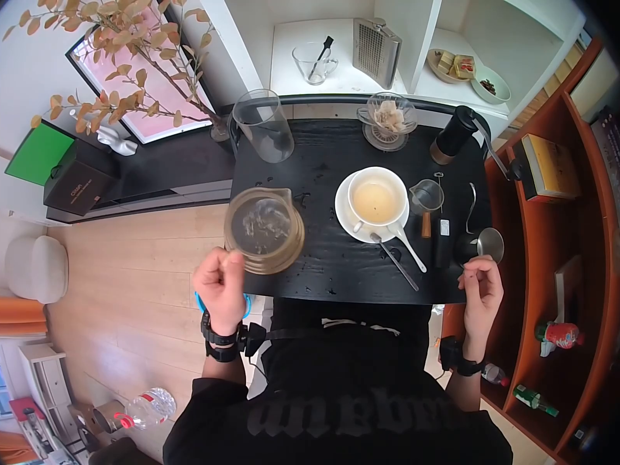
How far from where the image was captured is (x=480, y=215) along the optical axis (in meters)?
0.422

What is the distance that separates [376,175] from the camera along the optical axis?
0.381 metres

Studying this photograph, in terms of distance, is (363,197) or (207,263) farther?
(363,197)

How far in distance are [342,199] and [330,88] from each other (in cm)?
28.5

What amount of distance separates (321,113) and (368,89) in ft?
1.424

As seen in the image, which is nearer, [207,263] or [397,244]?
[207,263]

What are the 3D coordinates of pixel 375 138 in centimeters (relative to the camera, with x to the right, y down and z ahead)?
(14.0, -19.4, 45.6)

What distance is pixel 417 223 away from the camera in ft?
1.508

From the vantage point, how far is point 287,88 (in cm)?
51.4

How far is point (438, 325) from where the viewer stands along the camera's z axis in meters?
1.023

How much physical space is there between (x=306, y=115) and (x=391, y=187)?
656 millimetres

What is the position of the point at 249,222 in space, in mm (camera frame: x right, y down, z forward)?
(-92, -15, 354)

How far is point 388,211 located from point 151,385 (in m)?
1.734

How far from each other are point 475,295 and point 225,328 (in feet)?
1.135

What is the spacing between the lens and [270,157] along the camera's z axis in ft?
1.635

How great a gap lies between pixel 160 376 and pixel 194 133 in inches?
58.25

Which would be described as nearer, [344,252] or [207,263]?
[207,263]

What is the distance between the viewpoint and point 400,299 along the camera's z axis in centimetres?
42.8

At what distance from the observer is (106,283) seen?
3.887 feet

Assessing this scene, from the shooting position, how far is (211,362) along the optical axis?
1.081ft

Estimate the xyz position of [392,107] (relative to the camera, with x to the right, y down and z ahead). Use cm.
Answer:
(16.8, -24.7, 40.9)
